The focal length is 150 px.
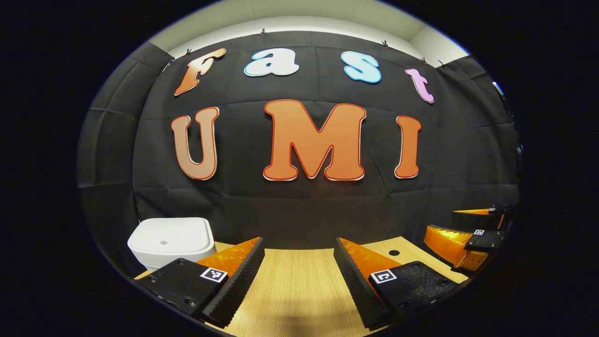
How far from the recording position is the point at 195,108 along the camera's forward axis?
0.48 metres

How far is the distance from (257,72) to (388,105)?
0.56 meters

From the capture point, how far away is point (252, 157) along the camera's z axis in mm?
515

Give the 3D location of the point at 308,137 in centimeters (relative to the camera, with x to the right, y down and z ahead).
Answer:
(3.7, -13.3, 51.1)

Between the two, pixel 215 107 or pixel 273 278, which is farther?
pixel 215 107

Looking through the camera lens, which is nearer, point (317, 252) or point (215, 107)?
point (215, 107)

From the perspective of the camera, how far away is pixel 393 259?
423 millimetres

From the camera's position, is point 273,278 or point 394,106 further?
point 394,106

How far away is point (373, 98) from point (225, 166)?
2.183 ft

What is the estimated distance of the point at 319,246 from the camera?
590 millimetres

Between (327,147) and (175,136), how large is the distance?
65.4 cm

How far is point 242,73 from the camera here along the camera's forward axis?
48.4 centimetres

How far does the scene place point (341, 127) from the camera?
1.663 feet

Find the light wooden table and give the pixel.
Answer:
[299,290]

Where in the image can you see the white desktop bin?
(168, 241)

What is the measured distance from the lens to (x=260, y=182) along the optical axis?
0.53 m

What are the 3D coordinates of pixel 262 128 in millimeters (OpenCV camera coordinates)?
(-128, -174, 506)

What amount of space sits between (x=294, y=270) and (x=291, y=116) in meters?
0.64

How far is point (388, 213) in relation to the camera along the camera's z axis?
56.4 centimetres
